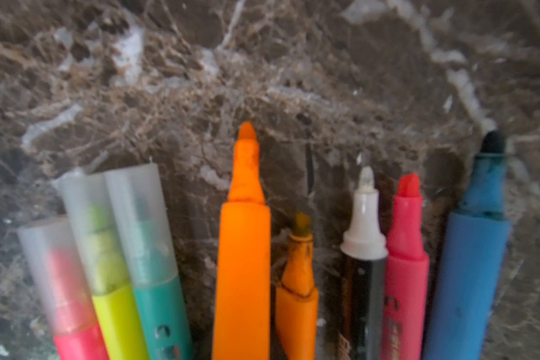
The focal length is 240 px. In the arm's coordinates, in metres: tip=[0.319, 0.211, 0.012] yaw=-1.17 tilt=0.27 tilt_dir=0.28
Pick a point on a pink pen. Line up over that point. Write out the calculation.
Pink pen: at (84, 357)
Going straight down, the gripper lands at: (239, 332)
Error right in the image ~ -0.054 m
Error up in the image ~ 0.002 m
Image right, in the arm's axes = (cos(yaw), sin(yaw)) = (cos(-1.17), sin(-1.17)) = (0.390, -0.921)
Image up, in the arm's axes = (-sin(yaw), cos(yaw)) = (0.921, 0.390)
Move = error right * image right + error up * image up = -0.054 * (0.390, -0.921) + 0.002 * (0.921, 0.390) = (-0.019, 0.051) m
Goal = tip + move = (0.319, 0.211) + (-0.019, 0.051) = (0.300, 0.262) m
Length of the move = sqrt((-0.019)**2 + 0.051**2) = 0.054 m
Lined up to begin with (within 0.02 m)? 0.054 >= 0.02, so no
